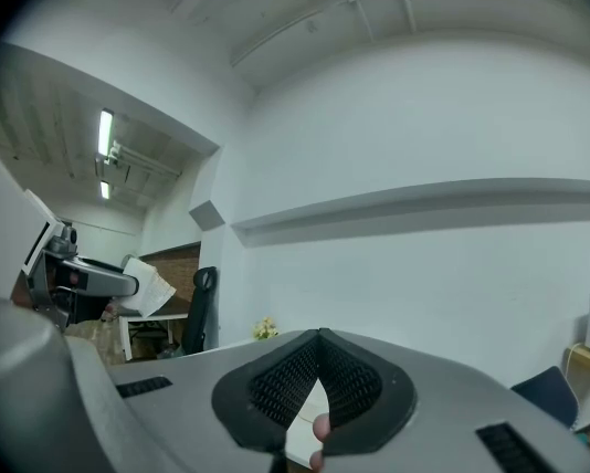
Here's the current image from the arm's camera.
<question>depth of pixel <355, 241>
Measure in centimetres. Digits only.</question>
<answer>80.8</answer>
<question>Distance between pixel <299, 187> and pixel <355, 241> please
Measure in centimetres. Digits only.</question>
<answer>40.8</answer>
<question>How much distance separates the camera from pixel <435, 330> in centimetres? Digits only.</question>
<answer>49.1</answer>
